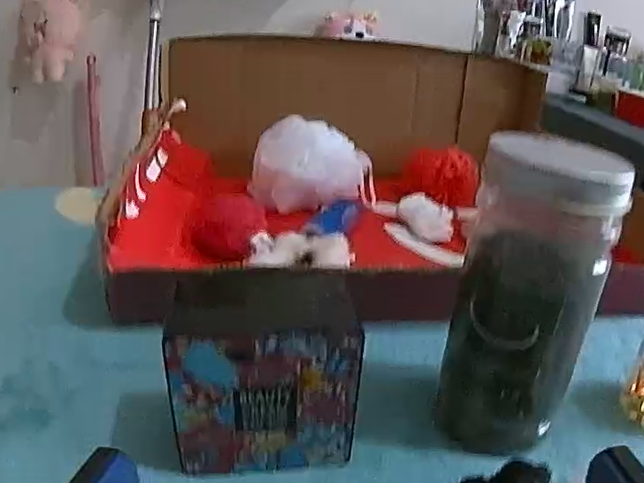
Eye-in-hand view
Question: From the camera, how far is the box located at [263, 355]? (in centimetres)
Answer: I'd say 17.8 centimetres.

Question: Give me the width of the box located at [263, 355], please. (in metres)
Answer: Roughly 0.067 metres.

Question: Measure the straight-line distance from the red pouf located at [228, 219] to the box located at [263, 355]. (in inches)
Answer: Roughly 7.4 inches in a straight line.

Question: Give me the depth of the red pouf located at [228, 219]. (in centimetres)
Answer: Looks like 34.4 centimetres.

